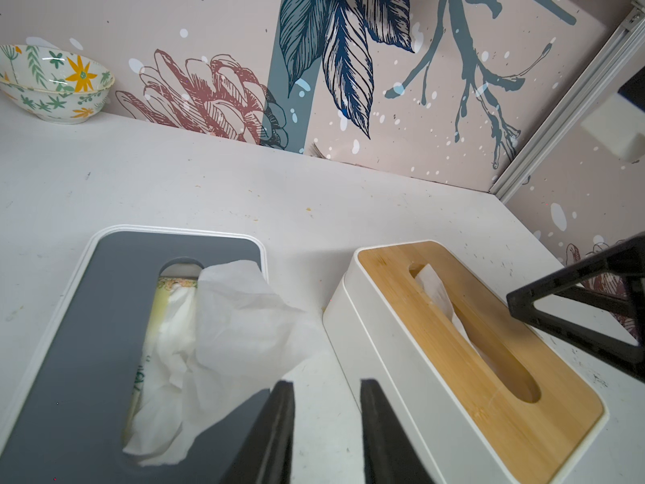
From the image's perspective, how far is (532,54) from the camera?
0.555 m

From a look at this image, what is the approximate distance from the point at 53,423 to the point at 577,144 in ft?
2.950

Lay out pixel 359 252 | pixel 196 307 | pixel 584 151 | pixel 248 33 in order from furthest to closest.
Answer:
pixel 584 151 → pixel 248 33 → pixel 359 252 → pixel 196 307

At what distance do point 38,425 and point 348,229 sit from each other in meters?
0.336

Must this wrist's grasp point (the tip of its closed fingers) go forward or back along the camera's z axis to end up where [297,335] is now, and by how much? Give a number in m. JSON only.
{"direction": "forward", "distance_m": 0.041}

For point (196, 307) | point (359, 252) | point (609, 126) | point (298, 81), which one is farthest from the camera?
point (298, 81)

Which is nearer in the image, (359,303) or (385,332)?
(385,332)

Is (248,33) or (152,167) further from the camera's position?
(248,33)

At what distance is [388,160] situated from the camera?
628 mm

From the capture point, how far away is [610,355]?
141mm

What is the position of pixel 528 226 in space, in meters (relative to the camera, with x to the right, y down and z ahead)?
(0.540, -0.039, 0.694)

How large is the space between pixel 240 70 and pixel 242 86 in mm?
22

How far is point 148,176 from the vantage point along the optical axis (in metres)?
0.346

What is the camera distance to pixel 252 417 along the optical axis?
0.153 metres

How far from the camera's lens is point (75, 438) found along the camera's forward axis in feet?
0.419

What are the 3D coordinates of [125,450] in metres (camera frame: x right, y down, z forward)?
(-0.091, 0.091, 0.131)

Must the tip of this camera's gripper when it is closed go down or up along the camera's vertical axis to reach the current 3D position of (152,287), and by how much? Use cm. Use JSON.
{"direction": "up", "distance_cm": 2.0}

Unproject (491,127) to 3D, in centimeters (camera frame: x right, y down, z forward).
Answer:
(41.9, -26.5, 65.5)

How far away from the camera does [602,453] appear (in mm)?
283

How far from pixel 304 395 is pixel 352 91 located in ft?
1.603

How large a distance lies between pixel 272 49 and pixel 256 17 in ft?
0.145

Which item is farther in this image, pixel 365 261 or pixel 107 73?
pixel 107 73

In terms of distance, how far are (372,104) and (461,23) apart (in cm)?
20.2

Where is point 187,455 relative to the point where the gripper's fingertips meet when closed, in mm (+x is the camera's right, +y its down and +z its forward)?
(-68, 47, 38)

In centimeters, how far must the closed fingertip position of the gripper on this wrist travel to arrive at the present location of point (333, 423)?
15.4

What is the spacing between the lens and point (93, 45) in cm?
38.0

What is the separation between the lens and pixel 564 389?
17.8 centimetres
